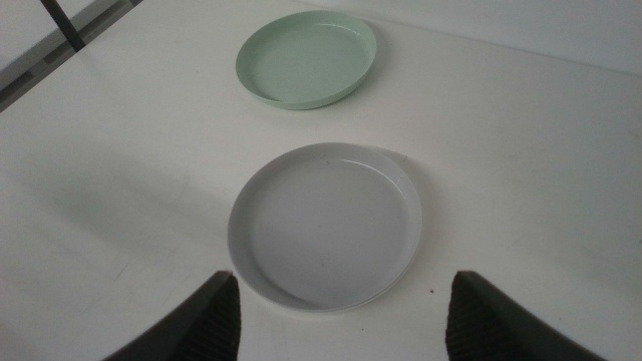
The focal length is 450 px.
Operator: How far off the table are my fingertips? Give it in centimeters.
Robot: Around 27.5 cm
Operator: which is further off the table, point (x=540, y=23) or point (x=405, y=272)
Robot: Point (x=540, y=23)
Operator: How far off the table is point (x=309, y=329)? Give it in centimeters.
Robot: Around 0.0 cm
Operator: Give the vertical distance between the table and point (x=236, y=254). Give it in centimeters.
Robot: Around 2.2 cm
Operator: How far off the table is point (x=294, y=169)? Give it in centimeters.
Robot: Around 1.7 cm
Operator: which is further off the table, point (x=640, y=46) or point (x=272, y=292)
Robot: Point (x=640, y=46)
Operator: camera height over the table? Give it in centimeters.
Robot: Around 38.7 cm
